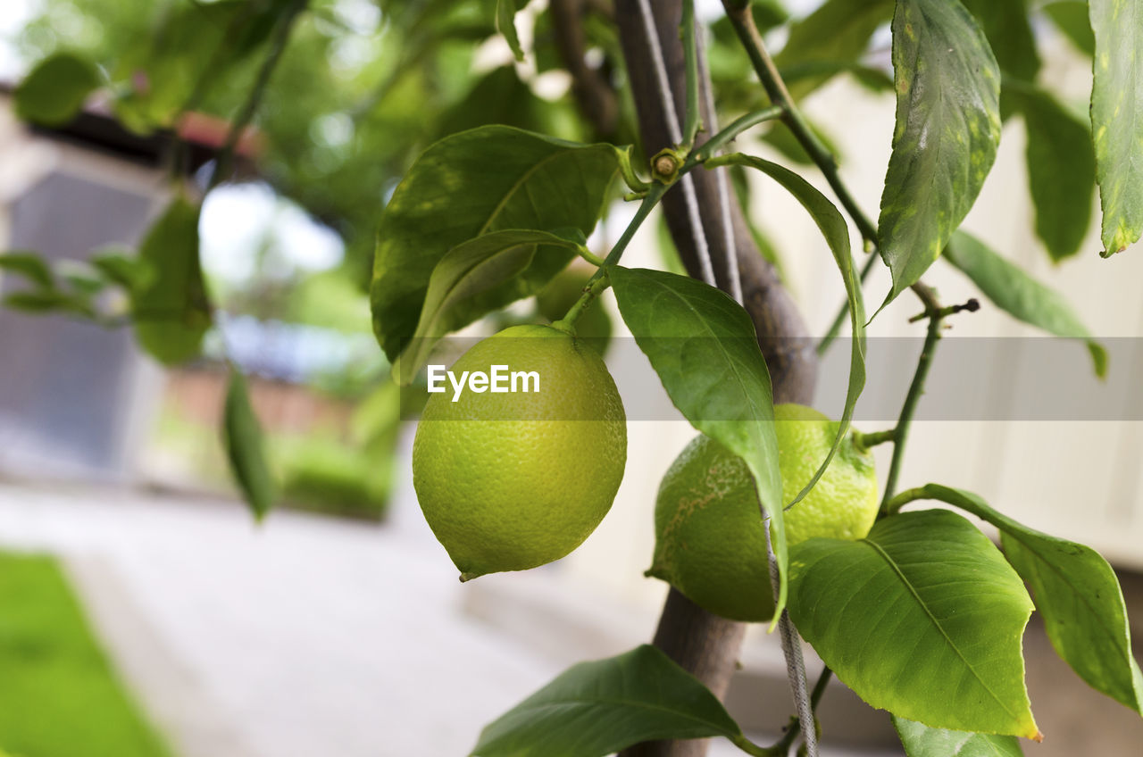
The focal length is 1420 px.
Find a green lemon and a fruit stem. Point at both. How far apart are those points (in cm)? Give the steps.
Green lemon: pixel (521, 454), depth ≈ 41.2 cm
Fruit stem: pixel (913, 389), depth ≈ 48.2 cm
Difference across the image ≈ 13.2 cm
Depth difference = 48.2 − 41.2 = 7.0 cm
Total distance = √(difference across the image² + depth difference²) = √(13.2² + 7.0²) = 14.9 cm
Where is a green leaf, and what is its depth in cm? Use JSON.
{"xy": [848, 277], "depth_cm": 39.1}
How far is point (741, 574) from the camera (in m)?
0.455
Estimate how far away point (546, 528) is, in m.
0.415
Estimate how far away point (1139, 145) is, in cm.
40.4
